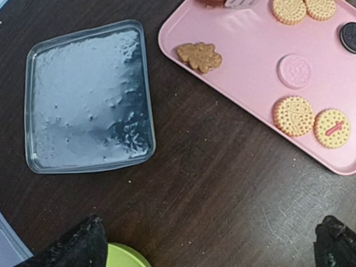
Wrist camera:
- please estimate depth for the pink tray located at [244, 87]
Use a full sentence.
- Measured from the camera, the pink tray located at [244, 87] is 30.9 centimeters away.
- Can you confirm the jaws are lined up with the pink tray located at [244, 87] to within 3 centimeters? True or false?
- false
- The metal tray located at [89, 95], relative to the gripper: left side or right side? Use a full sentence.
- From the hand's current position, the metal tray located at [89, 95] is to the left.
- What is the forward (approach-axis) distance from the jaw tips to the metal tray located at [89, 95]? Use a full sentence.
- The along-axis distance from the fingertips to the metal tray located at [89, 95] works out to 22.1 centimeters.
